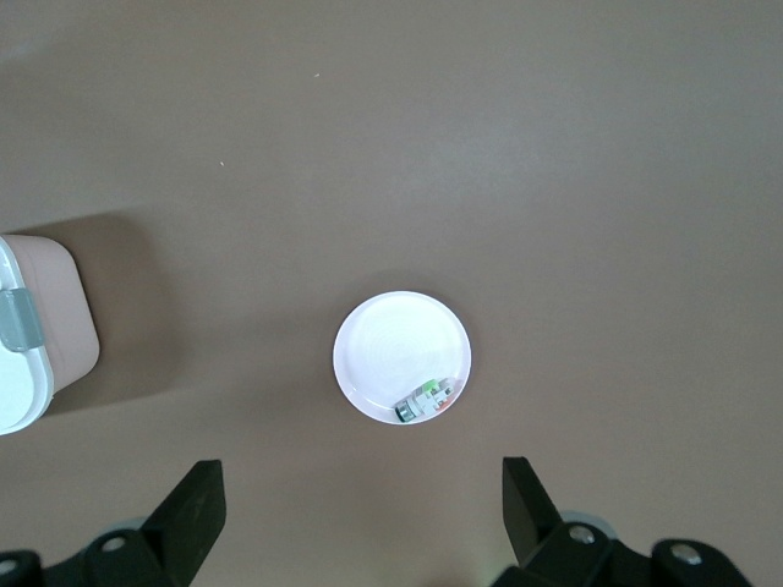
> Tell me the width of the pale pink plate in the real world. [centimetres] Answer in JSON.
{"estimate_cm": 18.6}
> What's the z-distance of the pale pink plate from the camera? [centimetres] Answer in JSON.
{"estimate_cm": 64.3}
